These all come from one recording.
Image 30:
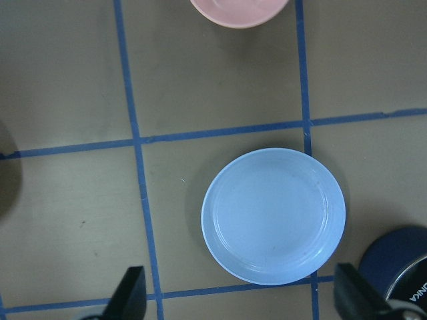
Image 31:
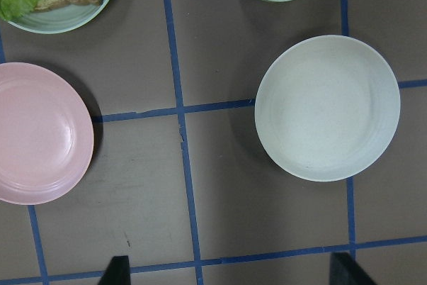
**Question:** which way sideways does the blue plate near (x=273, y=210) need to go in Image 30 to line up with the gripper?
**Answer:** Left

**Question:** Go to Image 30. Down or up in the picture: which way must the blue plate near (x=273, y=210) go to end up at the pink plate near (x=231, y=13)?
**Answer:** Up

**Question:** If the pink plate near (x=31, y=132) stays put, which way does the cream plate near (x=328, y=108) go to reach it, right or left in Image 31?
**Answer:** Left

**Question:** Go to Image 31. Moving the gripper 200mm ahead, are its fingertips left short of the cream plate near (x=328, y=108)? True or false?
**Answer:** True

